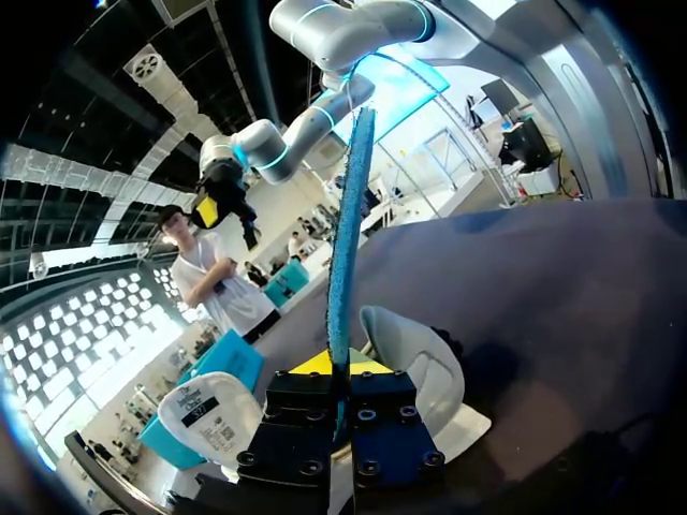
How far is the point at (x=194, y=380) from where the picture was taken?
a: 0.26 meters
b: 0.03 meters
c: 0.06 meters
d: 0.13 meters
d
How far is the point at (x=273, y=249) from where the picture was taken?
a: 2.89 meters
b: 5.91 meters
b
How far is the point at (x=481, y=227) from where the picture was taken?
a: 0.11 meters
b: 0.35 meters
c: 0.23 meters
d: 0.16 meters
b
How far is the point at (x=232, y=229) from where the picture was taken?
a: 3.60 meters
b: 5.96 meters
c: 2.17 meters
b
How far is the point at (x=469, y=361) from where the picture was taken?
a: 0.37 meters
b: 0.17 meters
b
How far is the point at (x=256, y=187) from where the picture was taken?
a: 5.85 meters
b: 2.70 meters
a
Quick one: depth of the point at (x=178, y=302)?
a: 2.86 meters
b: 5.96 meters
b
